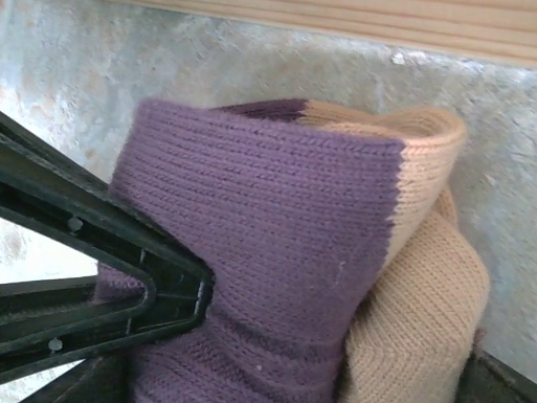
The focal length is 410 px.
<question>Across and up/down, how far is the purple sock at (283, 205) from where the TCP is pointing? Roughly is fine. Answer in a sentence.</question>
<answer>For the TCP to aim directly at the purple sock at (283, 205), the required in-plane correction is 0.00 m left and 0.04 m up.</answer>
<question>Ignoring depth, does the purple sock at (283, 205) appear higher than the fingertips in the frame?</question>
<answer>Yes.</answer>
